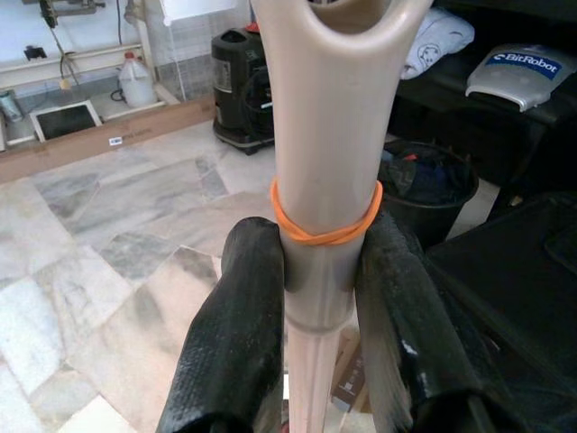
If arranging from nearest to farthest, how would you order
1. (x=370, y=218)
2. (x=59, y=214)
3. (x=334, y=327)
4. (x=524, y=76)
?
(x=370, y=218), (x=334, y=327), (x=524, y=76), (x=59, y=214)

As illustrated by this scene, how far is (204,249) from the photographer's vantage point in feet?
3.79

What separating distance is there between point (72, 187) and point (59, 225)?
224 mm

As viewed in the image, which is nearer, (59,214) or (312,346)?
(312,346)

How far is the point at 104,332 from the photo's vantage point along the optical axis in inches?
37.66

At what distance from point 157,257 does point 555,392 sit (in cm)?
101.1

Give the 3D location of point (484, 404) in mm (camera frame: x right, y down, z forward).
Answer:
(49, 48, 93)

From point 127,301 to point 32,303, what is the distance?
0.27m

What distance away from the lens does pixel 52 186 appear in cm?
141.7

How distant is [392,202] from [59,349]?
0.91 m

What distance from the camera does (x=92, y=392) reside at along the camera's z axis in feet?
2.84

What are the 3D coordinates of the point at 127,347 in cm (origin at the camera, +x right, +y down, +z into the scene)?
(-41.7, 33.6, 93.3)

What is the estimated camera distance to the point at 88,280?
1080 millimetres

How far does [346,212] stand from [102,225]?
52.85 inches

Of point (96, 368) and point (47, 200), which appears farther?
point (47, 200)

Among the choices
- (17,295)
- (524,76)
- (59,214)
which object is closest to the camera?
(524,76)

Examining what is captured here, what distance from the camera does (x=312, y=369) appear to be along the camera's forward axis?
0.13 metres

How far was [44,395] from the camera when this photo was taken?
0.85m

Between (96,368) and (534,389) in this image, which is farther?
(96,368)

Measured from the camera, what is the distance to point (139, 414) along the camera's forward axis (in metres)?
0.84

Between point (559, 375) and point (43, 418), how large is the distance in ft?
3.33

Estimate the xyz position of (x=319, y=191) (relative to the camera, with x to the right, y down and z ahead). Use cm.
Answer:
(0.5, -0.5, 7.1)

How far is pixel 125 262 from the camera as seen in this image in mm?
1127
